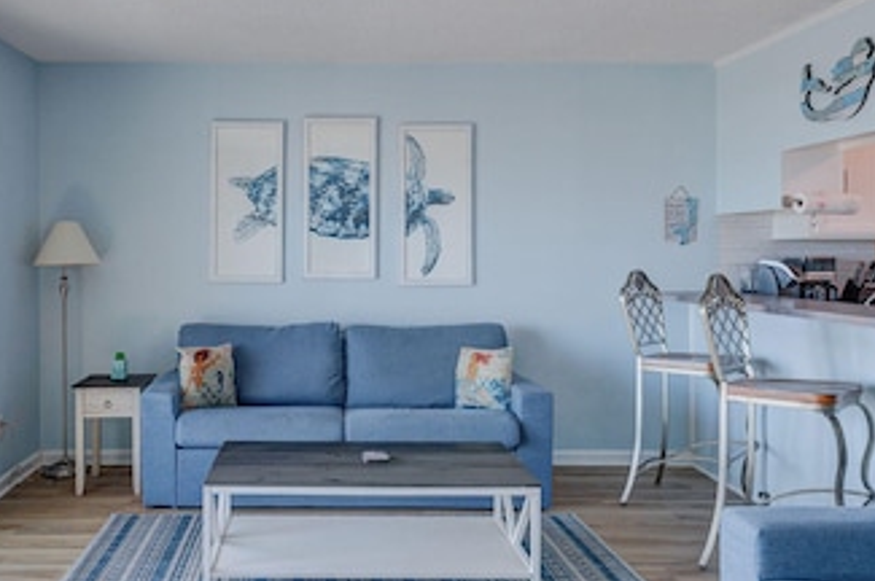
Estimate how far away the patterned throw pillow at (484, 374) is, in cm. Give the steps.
Opposite edges: (484, 348), (484, 409)
Real size ≈ 33.1 cm
Apparent size = 409 - 348 = 61 px
Focal length ≈ 790 px
Distance = focal length × real size / apparent size = 790 × 33.1 / 61 = 428.7 cm
